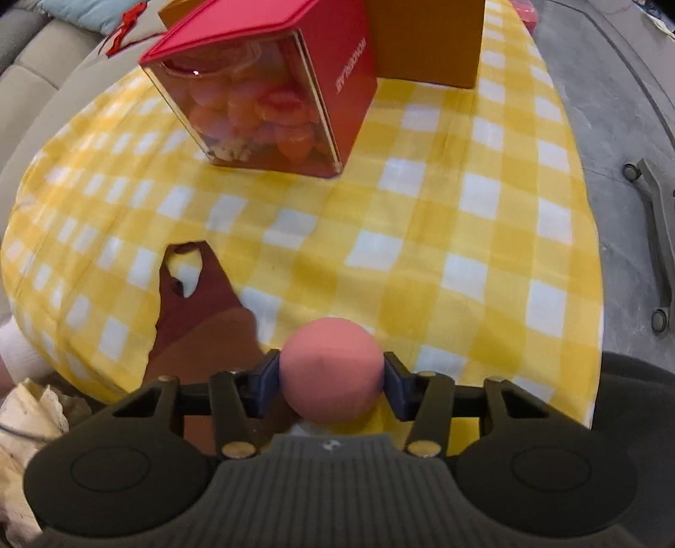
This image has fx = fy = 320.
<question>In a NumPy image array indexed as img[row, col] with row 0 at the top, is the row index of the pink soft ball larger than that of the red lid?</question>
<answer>Yes.</answer>
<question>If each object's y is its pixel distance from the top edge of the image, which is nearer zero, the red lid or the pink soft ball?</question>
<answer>The red lid.</answer>
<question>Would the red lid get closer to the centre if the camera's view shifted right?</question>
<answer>No.</answer>
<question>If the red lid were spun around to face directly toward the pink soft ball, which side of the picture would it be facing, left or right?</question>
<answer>Right.</answer>
